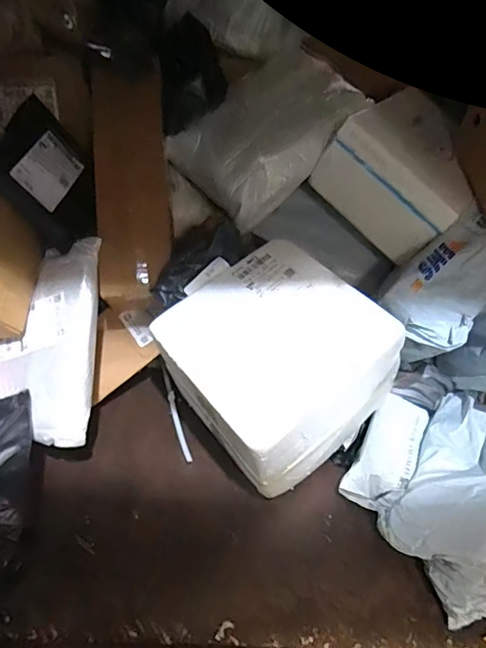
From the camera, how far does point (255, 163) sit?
72.6 cm

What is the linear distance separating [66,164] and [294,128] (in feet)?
1.193

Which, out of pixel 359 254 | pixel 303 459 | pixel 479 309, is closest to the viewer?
pixel 303 459

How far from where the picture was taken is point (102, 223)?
0.696 m

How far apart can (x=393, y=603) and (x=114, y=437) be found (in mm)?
457

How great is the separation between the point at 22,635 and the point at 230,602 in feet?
0.801

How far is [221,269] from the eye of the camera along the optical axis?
0.670 m

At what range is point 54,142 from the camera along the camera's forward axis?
27.39 inches

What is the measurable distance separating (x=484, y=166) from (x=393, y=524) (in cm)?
55.7

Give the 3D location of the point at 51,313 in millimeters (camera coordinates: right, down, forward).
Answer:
(-282, -15, 669)

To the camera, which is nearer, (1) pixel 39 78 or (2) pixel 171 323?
(2) pixel 171 323

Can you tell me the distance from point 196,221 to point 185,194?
0.052 m

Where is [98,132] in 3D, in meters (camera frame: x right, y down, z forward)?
(-0.225, -0.299, 0.708)

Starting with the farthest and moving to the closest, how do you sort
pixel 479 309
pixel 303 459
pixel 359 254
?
pixel 359 254 > pixel 479 309 > pixel 303 459

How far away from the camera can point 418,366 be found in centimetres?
78.8

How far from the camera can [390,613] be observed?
0.576 m

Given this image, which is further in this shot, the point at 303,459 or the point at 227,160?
the point at 227,160

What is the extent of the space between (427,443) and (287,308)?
1.057 feet

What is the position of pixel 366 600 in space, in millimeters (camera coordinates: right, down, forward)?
(158, 354, 582)

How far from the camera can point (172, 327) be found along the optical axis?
0.630 meters

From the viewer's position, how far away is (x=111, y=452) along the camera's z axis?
2.294ft

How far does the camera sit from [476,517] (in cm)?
57.2

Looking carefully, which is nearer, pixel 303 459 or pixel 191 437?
pixel 303 459
